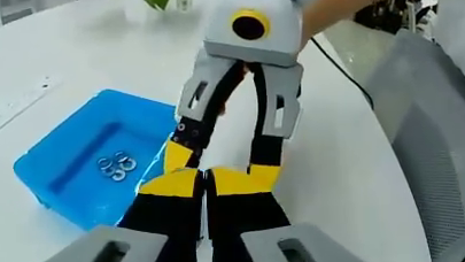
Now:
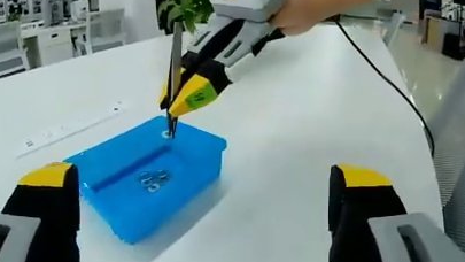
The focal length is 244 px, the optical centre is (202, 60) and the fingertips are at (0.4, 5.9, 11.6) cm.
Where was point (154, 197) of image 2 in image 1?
[122, 185]
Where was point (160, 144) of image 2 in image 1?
[107, 121]
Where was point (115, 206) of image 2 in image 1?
[81, 204]
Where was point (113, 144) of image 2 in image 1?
[61, 131]
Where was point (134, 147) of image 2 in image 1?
[83, 131]
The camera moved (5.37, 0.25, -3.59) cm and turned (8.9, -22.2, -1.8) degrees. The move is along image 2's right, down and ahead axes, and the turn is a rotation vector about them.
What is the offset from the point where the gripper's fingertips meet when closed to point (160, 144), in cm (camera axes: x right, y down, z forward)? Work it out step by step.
Match in image 1: (107, 121)
Lens distortion: too large to triangulate
Depth by eye ≈ 34.1 cm
Right of the camera ≈ -6.3 cm
Down from the camera ≈ 12.4 cm
From the fingertips = (right, down, depth) - fingertips = (-6.3, 12.4, 34.1) - (0.4, 5.9, 11.6) = (-6.7, 6.5, 22.5) cm
Between the fingers? no
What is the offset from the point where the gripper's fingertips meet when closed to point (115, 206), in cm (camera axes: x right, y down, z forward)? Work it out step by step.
Match in image 1: (81, 204)
Lens distortion: too large to triangulate
Depth by eye ≈ 22.8 cm
Right of the camera ≈ -9.9 cm
Down from the camera ≈ 16.6 cm
From the fingertips = (right, down, depth) - fingertips = (-9.9, 16.6, 22.8) - (0.4, 5.9, 11.6) = (-10.3, 10.7, 11.2) cm
Between the fingers? no
